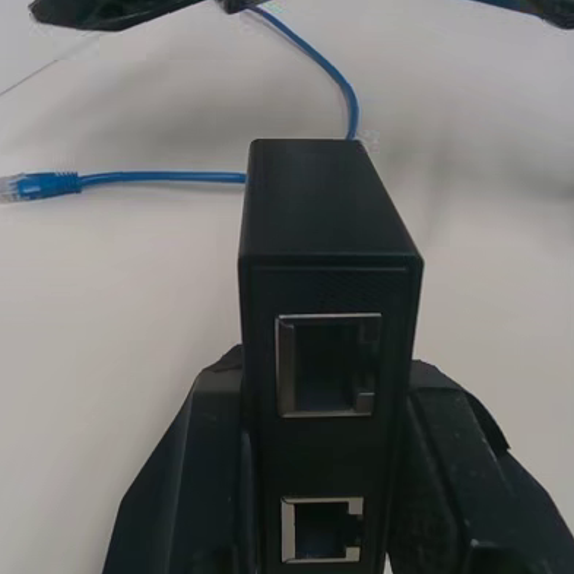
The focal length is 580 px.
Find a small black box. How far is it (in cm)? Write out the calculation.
Location: (329, 257)
Endpoints: (246, 365), (408, 365)
Size in pixels = 408 - 246 = 162 px
True size: about 1.9 cm
Distance = focal length * true size / size in pixels = 580 * 1.9 / 162 = 6.8 cm
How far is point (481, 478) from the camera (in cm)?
6.2
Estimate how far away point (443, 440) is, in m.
0.067
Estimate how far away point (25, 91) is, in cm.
31.5
